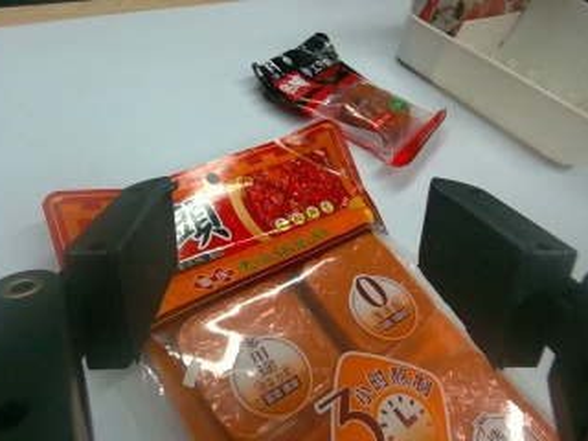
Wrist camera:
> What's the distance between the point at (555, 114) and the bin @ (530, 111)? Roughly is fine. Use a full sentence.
A straight line from the point at (555, 114) to the bin @ (530, 111) would be 2 centimeters long.
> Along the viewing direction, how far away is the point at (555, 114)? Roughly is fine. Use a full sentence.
The depth at the point at (555, 114) is 34 centimeters.
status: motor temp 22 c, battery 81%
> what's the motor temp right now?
22 c
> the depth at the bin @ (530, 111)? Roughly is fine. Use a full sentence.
The camera sees the bin @ (530, 111) at a depth of 36 centimeters.
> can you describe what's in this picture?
a black gripper is reaching over a big orange and red food package on a white table, with a smaller black and red snack packet and a cream plastic bin further back.
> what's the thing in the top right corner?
a cream plastic tray or bin
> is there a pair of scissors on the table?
no, there isn't
